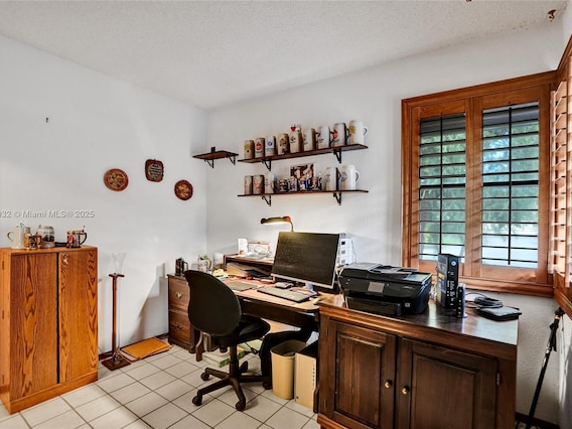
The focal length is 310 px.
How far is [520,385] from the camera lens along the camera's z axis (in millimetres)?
2040

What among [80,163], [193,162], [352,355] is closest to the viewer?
[352,355]

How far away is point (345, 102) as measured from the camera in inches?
108

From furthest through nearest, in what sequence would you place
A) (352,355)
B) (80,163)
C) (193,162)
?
1. (193,162)
2. (80,163)
3. (352,355)

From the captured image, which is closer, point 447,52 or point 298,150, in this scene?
point 447,52

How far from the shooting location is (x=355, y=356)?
1.78 meters

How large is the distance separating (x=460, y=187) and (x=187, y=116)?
2.92m

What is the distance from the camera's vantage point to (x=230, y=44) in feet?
7.60

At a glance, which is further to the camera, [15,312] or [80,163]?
[80,163]

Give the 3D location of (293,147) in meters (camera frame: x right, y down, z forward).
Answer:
(0.07, -0.62, 2.88)

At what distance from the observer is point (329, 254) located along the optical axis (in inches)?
94.3

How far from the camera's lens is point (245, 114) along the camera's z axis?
3454mm

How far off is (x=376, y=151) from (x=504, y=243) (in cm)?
112

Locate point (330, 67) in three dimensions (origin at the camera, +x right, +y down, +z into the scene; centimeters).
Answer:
(38, -124, 265)

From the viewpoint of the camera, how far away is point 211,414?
83.3 inches

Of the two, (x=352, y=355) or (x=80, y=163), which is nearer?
(x=352, y=355)

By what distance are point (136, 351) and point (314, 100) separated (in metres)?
2.90

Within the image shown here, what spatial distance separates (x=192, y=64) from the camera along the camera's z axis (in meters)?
2.65

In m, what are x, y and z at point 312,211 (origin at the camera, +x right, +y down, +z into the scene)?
(0.25, -0.02, 2.95)

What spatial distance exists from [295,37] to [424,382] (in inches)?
89.5

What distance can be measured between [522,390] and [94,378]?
310 cm

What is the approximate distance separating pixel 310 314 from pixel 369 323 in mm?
484

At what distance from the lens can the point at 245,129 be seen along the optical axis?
3456 mm
